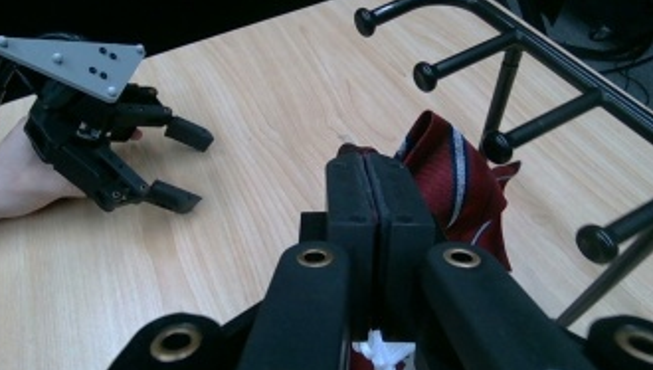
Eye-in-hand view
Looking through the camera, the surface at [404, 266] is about 8.1 centimetres away.
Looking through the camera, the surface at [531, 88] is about 43.1 centimetres away.
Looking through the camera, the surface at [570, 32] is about 143.0 centimetres away.
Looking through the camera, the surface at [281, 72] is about 46.7 centimetres away.
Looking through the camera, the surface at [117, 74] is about 28.8 centimetres away.
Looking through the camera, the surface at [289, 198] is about 36.8 centimetres away.
